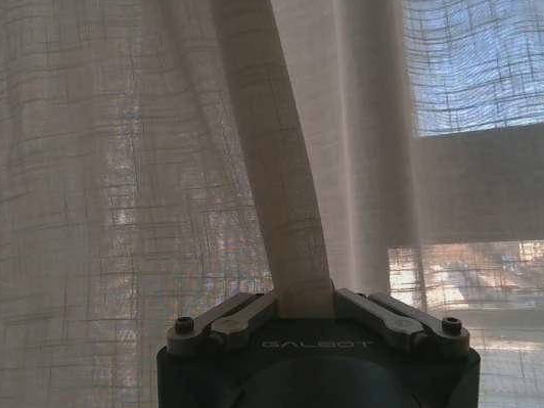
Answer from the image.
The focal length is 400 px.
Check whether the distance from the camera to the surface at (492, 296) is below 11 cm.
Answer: No
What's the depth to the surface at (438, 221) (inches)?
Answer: 9.7 in
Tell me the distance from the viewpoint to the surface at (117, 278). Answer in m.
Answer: 0.258 m
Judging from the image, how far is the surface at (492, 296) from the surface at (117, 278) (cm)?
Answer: 22.7 cm
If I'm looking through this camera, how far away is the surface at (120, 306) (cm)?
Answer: 25.6 cm
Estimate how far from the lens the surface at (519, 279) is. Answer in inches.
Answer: 8.9 in
